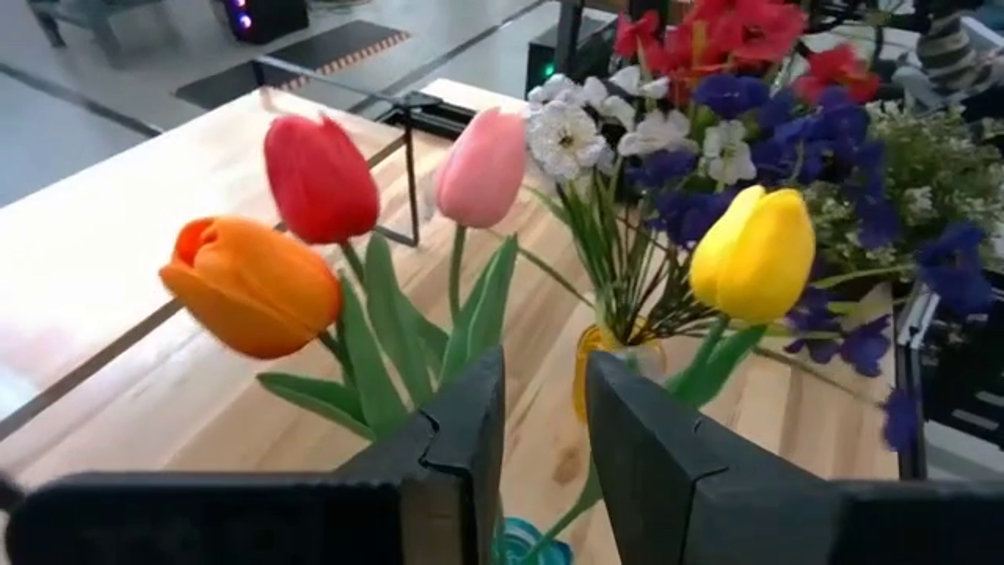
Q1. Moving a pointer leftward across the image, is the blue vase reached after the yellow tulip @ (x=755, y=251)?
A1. yes

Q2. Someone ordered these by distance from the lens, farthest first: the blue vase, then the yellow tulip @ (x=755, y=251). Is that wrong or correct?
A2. correct

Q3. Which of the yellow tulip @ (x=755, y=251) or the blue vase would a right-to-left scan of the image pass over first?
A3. the yellow tulip

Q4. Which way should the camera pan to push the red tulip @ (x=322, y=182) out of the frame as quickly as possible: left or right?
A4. right

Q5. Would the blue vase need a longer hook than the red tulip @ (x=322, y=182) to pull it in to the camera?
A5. yes

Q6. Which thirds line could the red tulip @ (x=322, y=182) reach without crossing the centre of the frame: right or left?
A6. left

